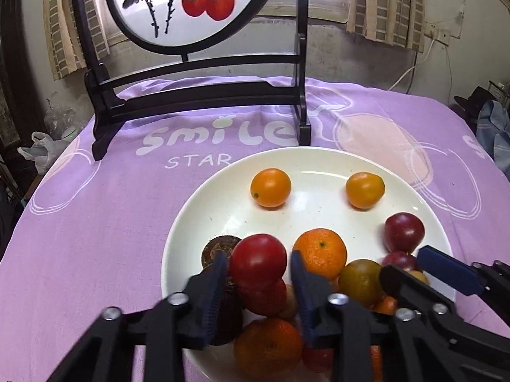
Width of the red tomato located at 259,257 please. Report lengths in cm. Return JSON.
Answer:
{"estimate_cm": 2.9}
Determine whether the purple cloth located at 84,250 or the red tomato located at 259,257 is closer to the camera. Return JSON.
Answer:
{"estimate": "red tomato"}
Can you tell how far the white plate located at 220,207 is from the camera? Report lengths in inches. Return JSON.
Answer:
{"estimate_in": 8.6}
